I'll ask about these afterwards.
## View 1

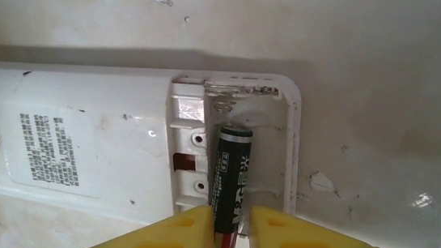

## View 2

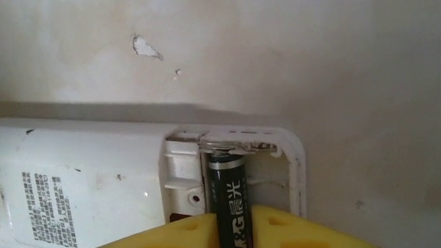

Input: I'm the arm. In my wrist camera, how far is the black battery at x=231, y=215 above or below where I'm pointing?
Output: 8 millimetres up.
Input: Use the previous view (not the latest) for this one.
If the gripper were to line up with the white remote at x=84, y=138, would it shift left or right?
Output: Left.
